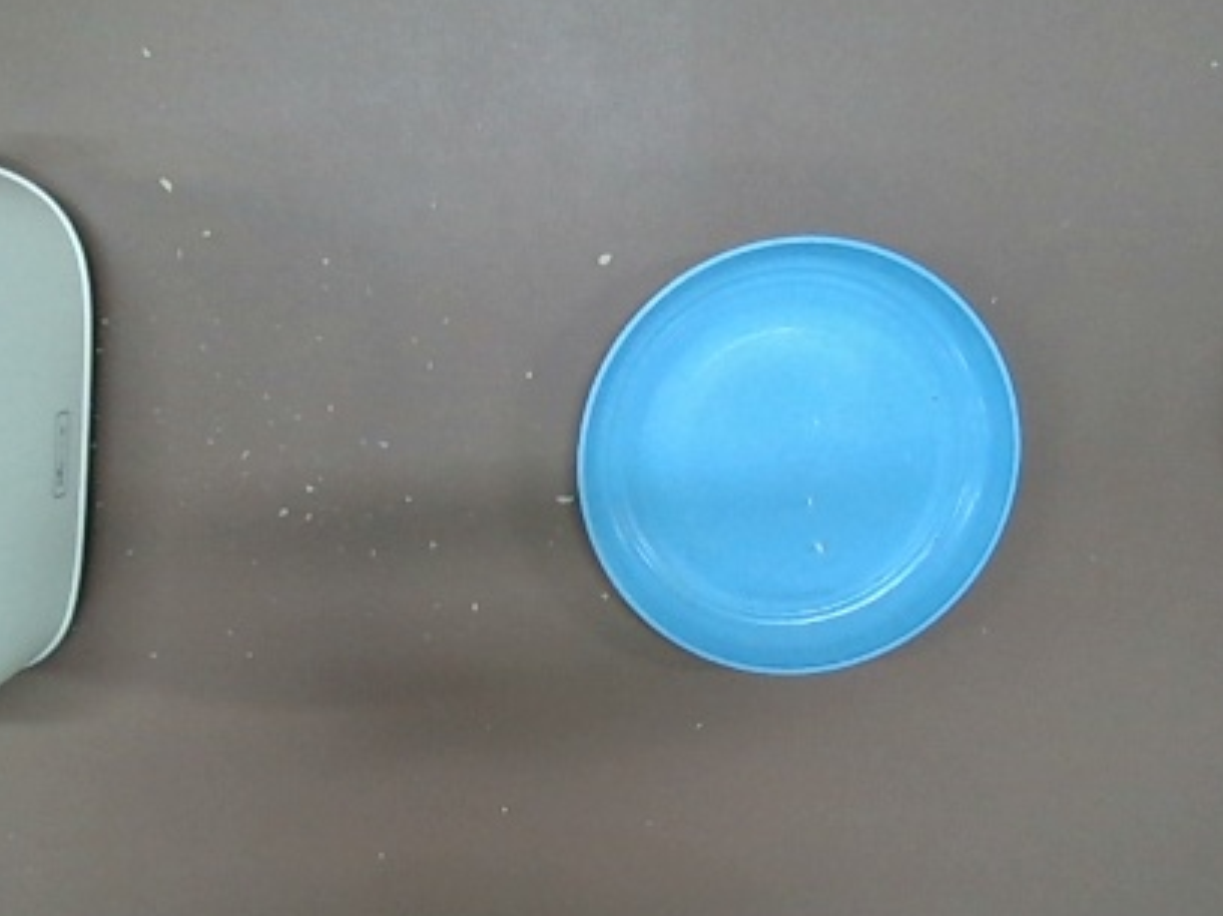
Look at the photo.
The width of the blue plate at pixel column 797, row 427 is 19.8 cm.
